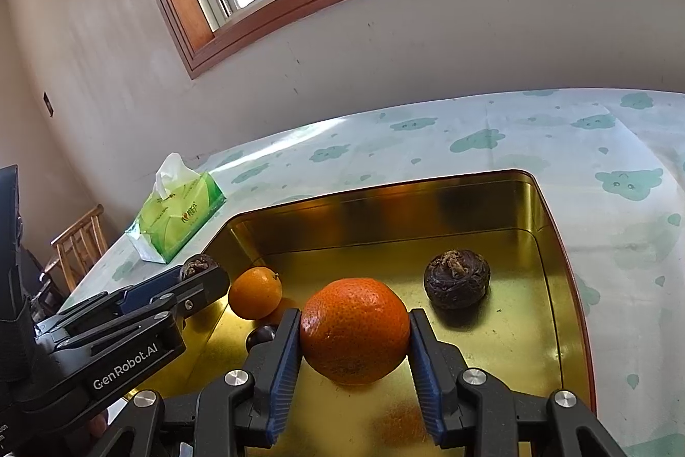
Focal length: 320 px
To move the view from the wrinkled dark fruit at <457, 277> over to the smaller orange fruit at <254, 294>, should the frame pan left or right?
A. right B. left
B

If every pixel's x is replaced by image width minus x, does the wrinkled dark fruit at <457, 277> then sit to the left or right of the smaller orange fruit at <254, 294>?
A. left B. right
A

Cutting a taut straight cable from the camera to each object, which object, the wrinkled dark fruit at <457, 277> or the big orange at <355, 328>, gets the longer cable?
A. the big orange B. the wrinkled dark fruit
B

If a point cloud filter discards everything beyond a cutoff distance, which of the big orange at <355, 328> or the wrinkled dark fruit at <457, 277> could survive while the other is cut?
A. the big orange B. the wrinkled dark fruit
A

